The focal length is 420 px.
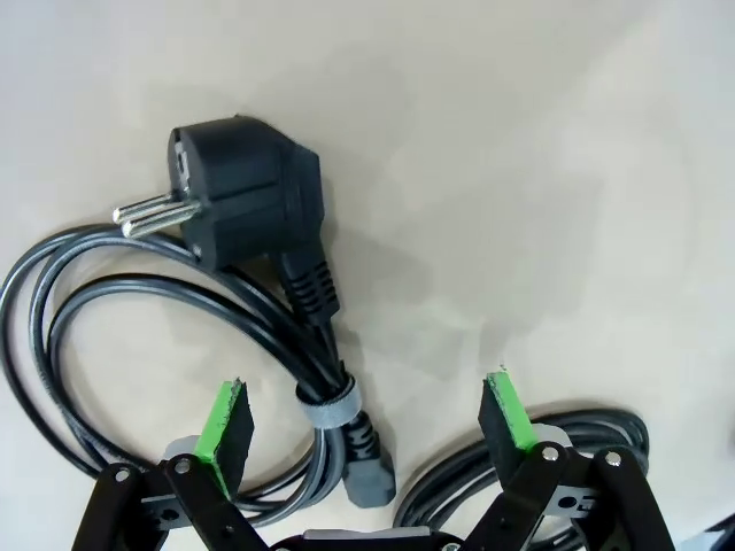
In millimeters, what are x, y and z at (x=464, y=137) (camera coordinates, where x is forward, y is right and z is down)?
(119, 29, -44)

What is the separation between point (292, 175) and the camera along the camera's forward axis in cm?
9.6

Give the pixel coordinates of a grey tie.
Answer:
(327,404)

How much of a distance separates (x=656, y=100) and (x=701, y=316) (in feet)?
0.36

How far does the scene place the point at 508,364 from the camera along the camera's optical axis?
0.518 feet

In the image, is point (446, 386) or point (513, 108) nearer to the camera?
point (513, 108)

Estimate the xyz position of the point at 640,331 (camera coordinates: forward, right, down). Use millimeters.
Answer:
(156, 121, 22)

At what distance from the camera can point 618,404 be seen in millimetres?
176

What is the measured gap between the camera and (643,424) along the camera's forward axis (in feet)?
0.59

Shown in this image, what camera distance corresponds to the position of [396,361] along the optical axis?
0.503 ft

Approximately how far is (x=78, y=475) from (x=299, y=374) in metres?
0.18

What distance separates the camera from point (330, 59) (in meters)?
0.11

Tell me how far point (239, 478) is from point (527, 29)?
0.16 metres

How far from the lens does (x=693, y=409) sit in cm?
18.8

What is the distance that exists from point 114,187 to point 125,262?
0.089 ft

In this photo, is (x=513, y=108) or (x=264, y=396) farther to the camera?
(x=264, y=396)

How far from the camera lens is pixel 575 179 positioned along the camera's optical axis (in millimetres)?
125
